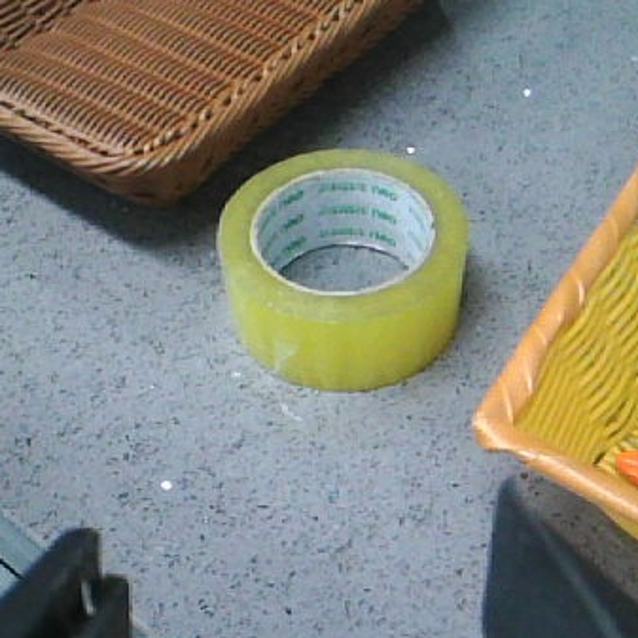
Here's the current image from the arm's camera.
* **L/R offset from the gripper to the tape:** Right 0.030 metres
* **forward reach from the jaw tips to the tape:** 0.265 metres
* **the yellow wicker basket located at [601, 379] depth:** 0.364 metres
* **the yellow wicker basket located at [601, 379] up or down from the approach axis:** Down
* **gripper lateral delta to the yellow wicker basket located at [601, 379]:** Right 0.119 metres
